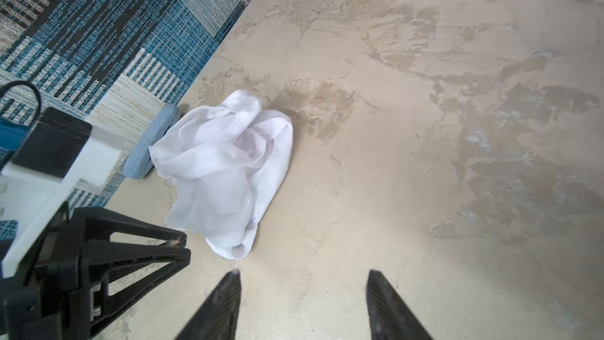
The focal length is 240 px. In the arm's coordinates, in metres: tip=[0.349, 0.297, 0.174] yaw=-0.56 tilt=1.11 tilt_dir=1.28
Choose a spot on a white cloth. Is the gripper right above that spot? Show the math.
White cloth: at (223, 167)
Spot straight below the gripper: (386, 304)
Error right in the picture: about -0.143 m
Error up in the picture: about 0.126 m
Picture right, in the arm's axes = (cos(yaw), sin(yaw)) = (cos(-0.56), sin(-0.56)) = (0.847, -0.531)
Picture up, in the arm's axes = (-sin(yaw), cos(yaw)) = (0.531, 0.847)
Move = error right * picture right + error up * picture up = -0.143 * (0.847, -0.531) + 0.126 * (0.531, 0.847) = (-0.054, 0.183) m
Goal = tip + move = (0.349, 0.297) + (-0.054, 0.183) = (0.295, 0.480) m
Distance to move = sqrt((-0.054)^2 + 0.183^2) = 0.191 m
Lined up (within 0.02 m)? 0.191 >= 0.02, so no
